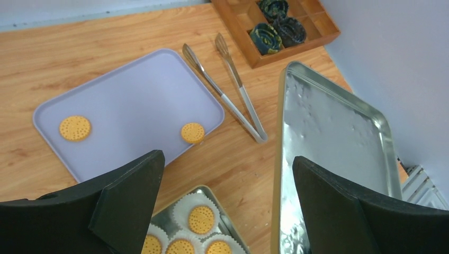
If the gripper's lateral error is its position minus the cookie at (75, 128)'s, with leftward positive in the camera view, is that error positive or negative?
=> negative
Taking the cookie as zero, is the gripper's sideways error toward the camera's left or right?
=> right
